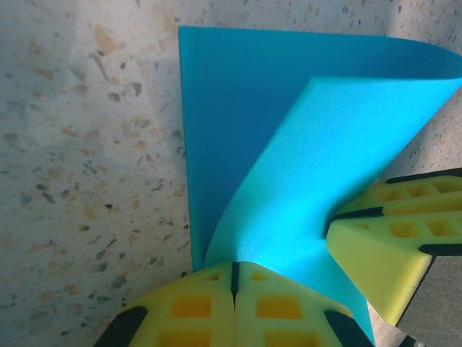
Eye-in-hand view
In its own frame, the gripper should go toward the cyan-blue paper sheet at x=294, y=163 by 19 millimeters right and 35 millimeters up.
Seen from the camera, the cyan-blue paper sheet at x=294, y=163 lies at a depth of 90 millimeters.
